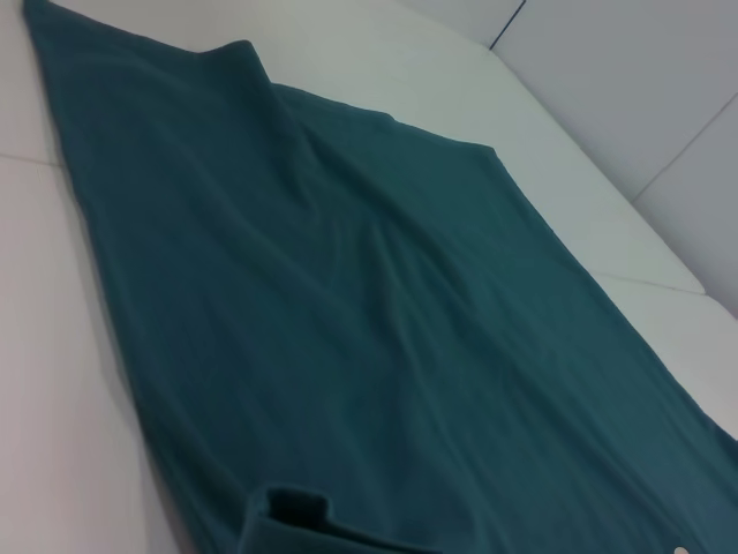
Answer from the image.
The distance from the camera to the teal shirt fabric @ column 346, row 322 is 0.417 m.
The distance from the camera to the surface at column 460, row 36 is 1.176 m.
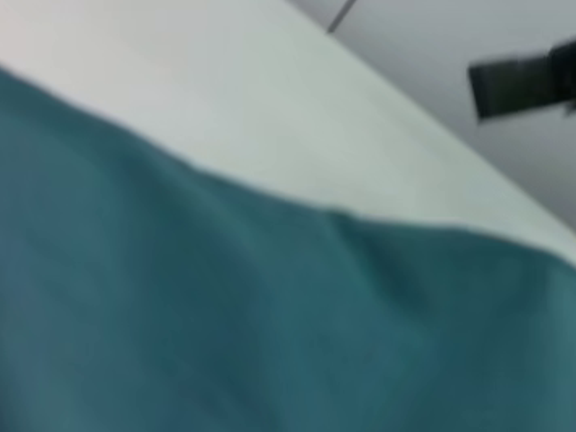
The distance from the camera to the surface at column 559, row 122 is 0.719 m.
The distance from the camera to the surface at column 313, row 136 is 0.541 m.
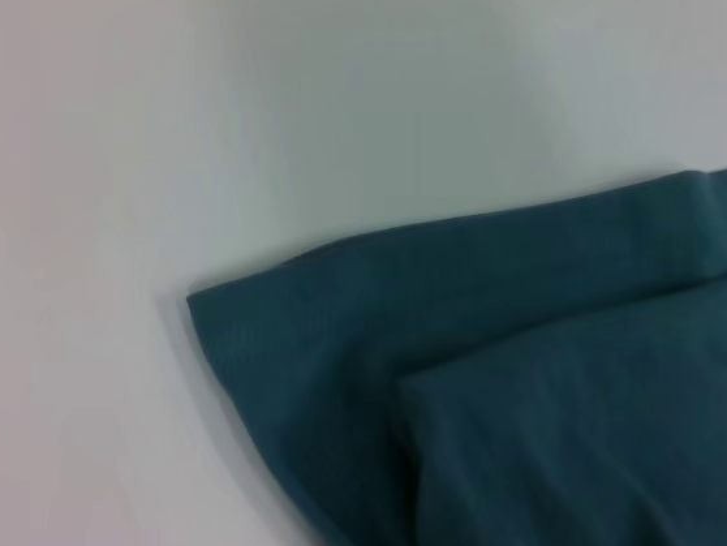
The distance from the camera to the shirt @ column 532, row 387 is 0.218 m.
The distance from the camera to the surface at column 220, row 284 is 0.206 m.
